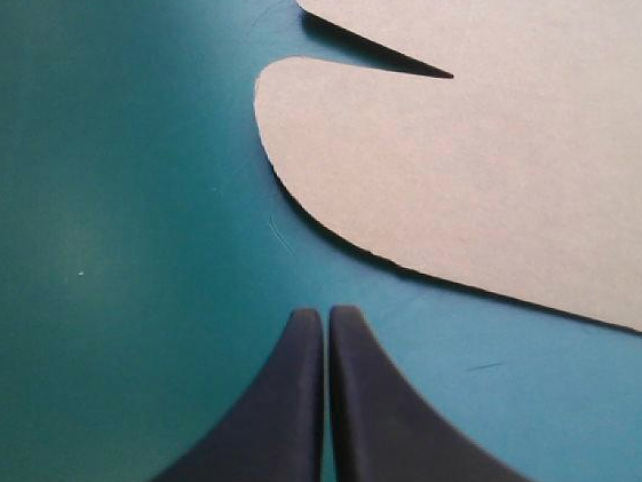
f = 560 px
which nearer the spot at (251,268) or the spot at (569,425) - the spot at (569,425)
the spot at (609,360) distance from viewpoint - 22 centimeters
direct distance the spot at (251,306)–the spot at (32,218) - 12 centimeters
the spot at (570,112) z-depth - 26 centimeters
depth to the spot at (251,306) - 24 centimeters
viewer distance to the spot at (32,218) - 28 centimeters
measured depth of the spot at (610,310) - 22 centimeters
